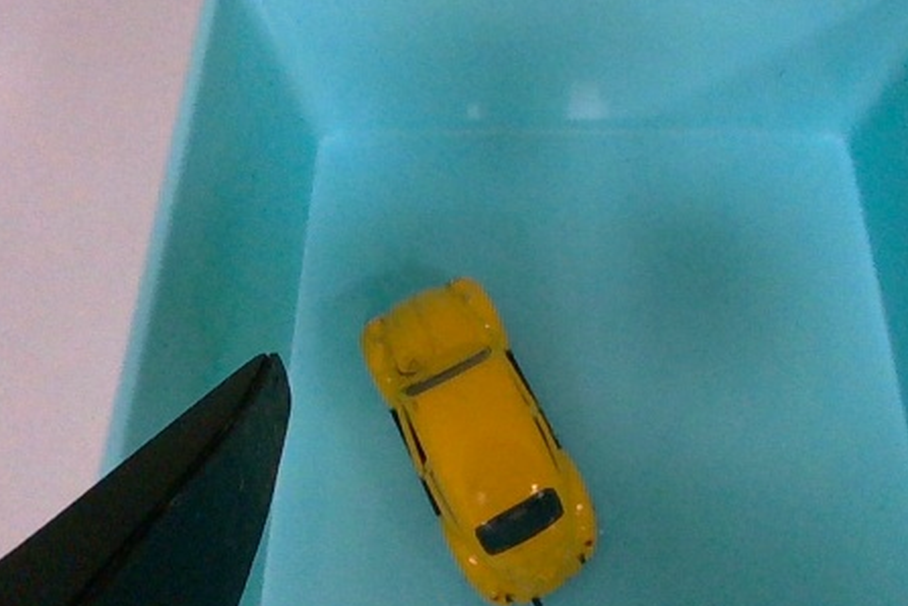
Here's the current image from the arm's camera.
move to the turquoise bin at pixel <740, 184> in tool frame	Right 3.1 inches, down 3.8 inches, forward 8.5 inches.
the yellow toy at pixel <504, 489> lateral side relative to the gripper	Left.
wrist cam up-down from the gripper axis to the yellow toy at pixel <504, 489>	Down 5.0 inches.
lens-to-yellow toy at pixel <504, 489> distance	9.5 inches.
